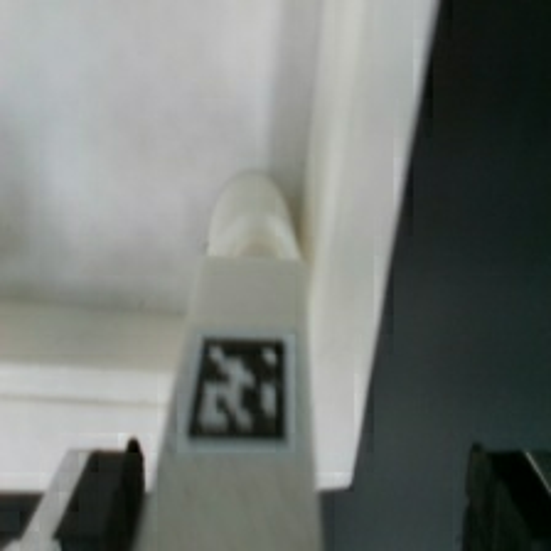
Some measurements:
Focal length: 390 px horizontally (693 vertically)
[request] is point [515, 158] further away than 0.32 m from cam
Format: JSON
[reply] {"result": false}
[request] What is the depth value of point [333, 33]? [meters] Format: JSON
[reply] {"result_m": 0.130}
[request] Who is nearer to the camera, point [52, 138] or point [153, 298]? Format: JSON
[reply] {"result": "point [52, 138]"}
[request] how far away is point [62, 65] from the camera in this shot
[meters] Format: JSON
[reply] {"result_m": 0.128}
